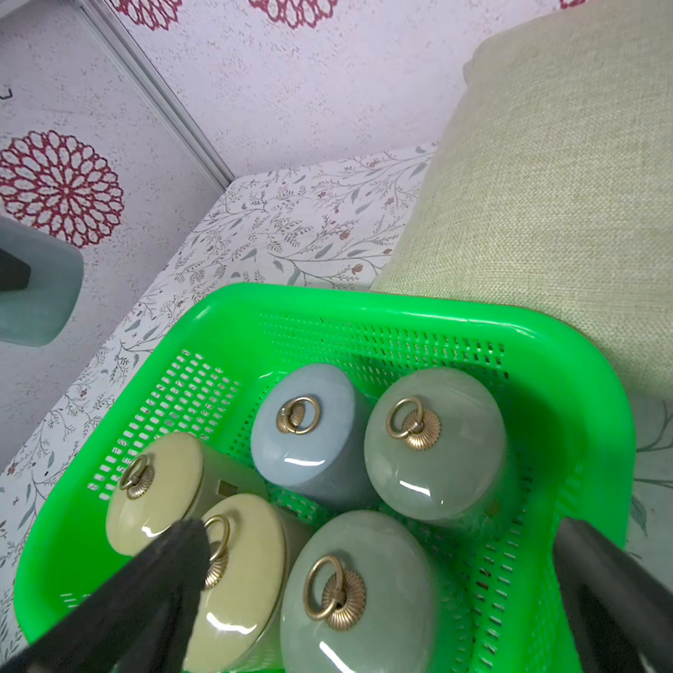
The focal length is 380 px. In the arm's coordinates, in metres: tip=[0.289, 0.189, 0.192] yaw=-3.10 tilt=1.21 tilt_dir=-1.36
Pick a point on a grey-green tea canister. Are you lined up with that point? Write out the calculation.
Grey-green tea canister: at (21, 304)
Spot straight below the gripper: (510, 622)
Gap right in the picture: about -0.225 m
Gap up in the picture: about 0.134 m
Picture right, in the arm's axes = (cos(yaw), sin(yaw)) = (cos(-3.10), sin(-3.10)) = (-0.999, -0.042)
Picture up, in the arm's axes = (-sin(yaw), cos(yaw)) = (0.042, -0.999)
Move = gap right * picture right + gap up * picture up = -0.225 * (-0.999, -0.042) + 0.134 * (0.042, -0.999) = (0.230, -0.124) m
Goal = tip + move = (0.289, 0.189) + (0.230, -0.124) = (0.519, 0.065) m
Length of the move = sqrt(0.230^2 + (-0.124)^2) = 0.261 m
Lined up (within 0.02 m)? 0.261 >= 0.02, so no
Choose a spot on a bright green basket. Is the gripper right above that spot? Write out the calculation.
Bright green basket: at (370, 304)
Spot straight below the gripper: (510, 622)
Gap right in the picture: about -0.045 m
Gap up in the picture: about 0.167 m
Picture right, in the arm's axes = (cos(yaw), sin(yaw)) = (cos(-3.10), sin(-3.10)) = (-0.999, -0.042)
Picture up, in the arm's axes = (-sin(yaw), cos(yaw)) = (0.042, -0.999)
Move = gap right * picture right + gap up * picture up = -0.045 * (-0.999, -0.042) + 0.167 * (0.042, -0.999) = (0.052, -0.165) m
Goal = tip + move = (0.289, 0.189) + (0.052, -0.165) = (0.341, 0.024) m
Length of the move = sqrt(0.052^2 + (-0.165)^2) = 0.173 m
Lined up (within 0.02 m)? 0.173 >= 0.02, so no
